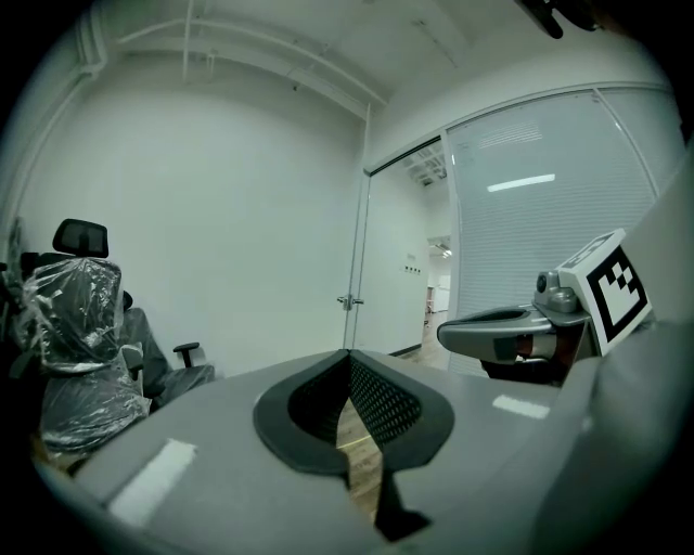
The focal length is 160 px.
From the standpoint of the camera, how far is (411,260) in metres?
2.352

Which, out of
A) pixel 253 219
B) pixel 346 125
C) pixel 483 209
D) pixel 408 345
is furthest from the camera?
pixel 408 345

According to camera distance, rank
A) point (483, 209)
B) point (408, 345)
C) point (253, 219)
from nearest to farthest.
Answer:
1. point (483, 209)
2. point (253, 219)
3. point (408, 345)

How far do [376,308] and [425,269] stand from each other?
1317mm

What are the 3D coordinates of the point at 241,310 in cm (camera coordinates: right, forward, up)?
(-80.4, 110.0, -26.8)

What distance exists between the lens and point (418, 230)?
2.492m

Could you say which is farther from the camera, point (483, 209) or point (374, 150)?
point (374, 150)

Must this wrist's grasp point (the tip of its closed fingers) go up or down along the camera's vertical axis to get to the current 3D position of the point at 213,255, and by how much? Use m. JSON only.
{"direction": "up", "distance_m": 0.198}

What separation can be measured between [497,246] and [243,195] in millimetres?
1698

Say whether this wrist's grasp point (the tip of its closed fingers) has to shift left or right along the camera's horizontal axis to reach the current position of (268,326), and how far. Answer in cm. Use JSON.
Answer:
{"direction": "left", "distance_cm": 65.0}

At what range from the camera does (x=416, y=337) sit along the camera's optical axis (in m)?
2.506

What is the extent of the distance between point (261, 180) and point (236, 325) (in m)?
1.186

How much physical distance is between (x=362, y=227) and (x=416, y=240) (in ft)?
4.208

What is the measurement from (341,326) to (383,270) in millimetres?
843

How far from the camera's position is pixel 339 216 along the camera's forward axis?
5.287 ft

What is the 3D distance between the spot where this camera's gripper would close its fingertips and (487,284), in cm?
89.5

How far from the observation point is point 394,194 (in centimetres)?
211.2

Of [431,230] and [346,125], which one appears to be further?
[431,230]

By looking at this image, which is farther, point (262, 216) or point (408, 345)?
point (408, 345)

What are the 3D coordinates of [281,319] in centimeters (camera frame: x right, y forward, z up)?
(-55.1, 128.8, -36.8)

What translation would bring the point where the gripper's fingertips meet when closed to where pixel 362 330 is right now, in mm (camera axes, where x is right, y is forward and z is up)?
(163, 1662, -561)

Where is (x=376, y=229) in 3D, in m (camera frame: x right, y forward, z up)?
(0.348, 1.879, 0.547)

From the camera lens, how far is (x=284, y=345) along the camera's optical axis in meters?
1.300

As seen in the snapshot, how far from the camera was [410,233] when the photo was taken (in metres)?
2.346

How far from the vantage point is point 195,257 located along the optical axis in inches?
35.52

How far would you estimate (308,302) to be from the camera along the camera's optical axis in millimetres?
1431

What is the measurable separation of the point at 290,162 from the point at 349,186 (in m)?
0.686
